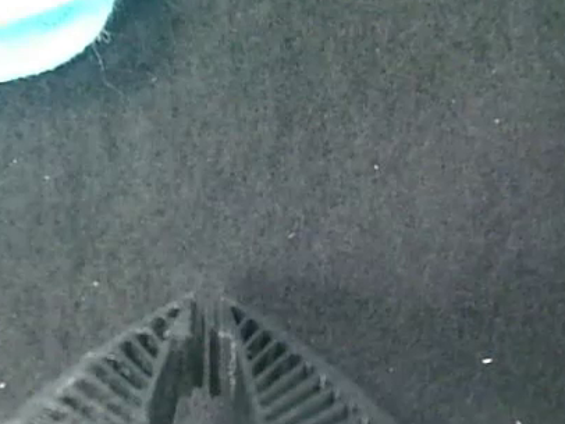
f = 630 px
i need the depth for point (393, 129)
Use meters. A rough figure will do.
Approximately 0.15 meters.
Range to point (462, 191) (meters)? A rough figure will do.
Approximately 0.15 meters.
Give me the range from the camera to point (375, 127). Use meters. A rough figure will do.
Estimated at 0.15 meters.
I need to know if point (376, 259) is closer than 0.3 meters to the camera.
yes
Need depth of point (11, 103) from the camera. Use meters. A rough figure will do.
Close to 0.16 meters.
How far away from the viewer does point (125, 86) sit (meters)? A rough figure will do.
Around 0.16 meters.
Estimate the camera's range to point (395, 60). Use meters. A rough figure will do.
Looks like 0.15 meters.
